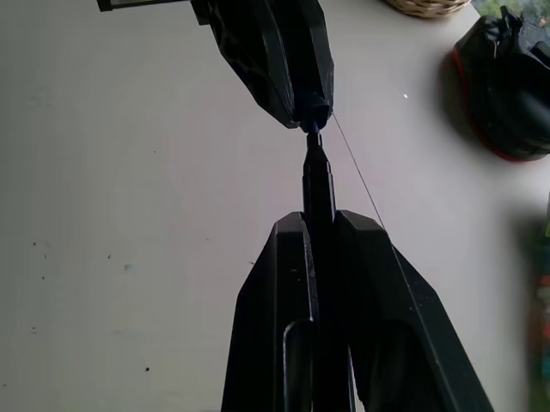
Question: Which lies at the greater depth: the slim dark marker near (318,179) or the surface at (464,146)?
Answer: the surface at (464,146)

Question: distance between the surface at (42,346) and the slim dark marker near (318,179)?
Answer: 168 mm

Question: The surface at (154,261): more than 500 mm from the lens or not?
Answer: no

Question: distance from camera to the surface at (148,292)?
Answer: 199 mm

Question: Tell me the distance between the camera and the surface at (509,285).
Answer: 284 mm

